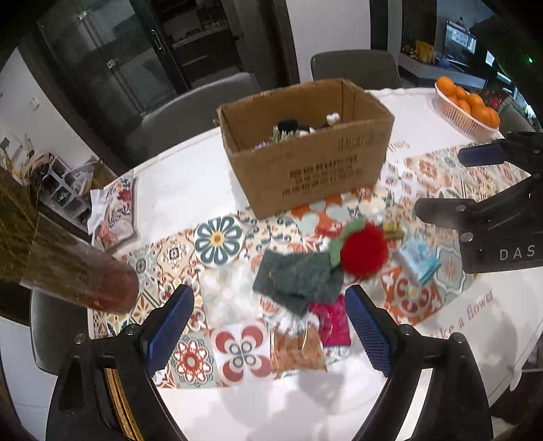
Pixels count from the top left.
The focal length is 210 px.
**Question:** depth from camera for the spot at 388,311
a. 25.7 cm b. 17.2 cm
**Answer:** a

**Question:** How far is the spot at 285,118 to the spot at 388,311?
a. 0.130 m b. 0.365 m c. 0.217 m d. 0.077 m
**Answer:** b

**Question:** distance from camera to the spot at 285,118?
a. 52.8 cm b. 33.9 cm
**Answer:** b

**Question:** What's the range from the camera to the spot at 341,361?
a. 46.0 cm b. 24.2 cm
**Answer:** b

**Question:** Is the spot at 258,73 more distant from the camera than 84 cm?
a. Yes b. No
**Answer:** a

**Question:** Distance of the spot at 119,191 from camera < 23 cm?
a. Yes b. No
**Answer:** b

